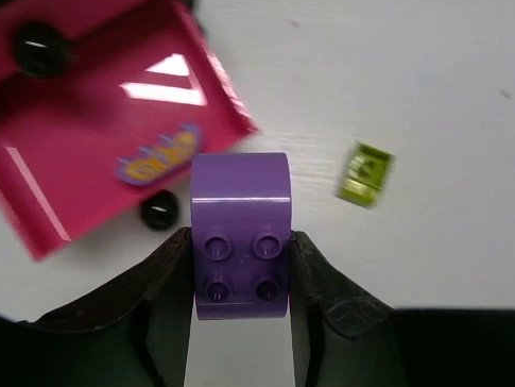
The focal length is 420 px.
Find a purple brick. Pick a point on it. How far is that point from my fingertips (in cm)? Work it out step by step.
Where the fingertips would meet: pixel (243, 240), depth ~ 14.9 cm
Purple brick: pixel (241, 211), depth ~ 13.5 cm
Ahead = object depth - fingertip depth = 13.5 - 14.9 = -1.4 cm
Right of the fingertips ~ 0.0 cm
Down from the fingertips ~ -1.1 cm
Total distance = sqrt(ahead**2 + right**2 + down**2) = sqrt((-1.4)**2 + 0.0**2 + (-1.1)**2) = 1.8 cm
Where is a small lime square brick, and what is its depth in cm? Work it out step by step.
Pixel: (368, 165)
Edges: (354, 202), (375, 149)
Span in pixels = sqrt((375 - 354)**2 + (202 - 149)**2) = 57 px
True span ~ 4.9 cm
Depth = focal length * true span / span in pixels = 420 * 4.9 / 57 = 36.1 cm
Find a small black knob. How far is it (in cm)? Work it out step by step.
Pixel: (40, 48)
Edges: (41, 23), (41, 78)
Span in pixels = 78 - 23 = 55 px
True span ~ 2.9 cm
Depth = focal length * true span / span in pixels = 420 * 2.9 / 55 = 22.1 cm
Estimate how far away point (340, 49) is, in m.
0.384
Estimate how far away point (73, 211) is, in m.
0.302
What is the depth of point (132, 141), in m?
0.312
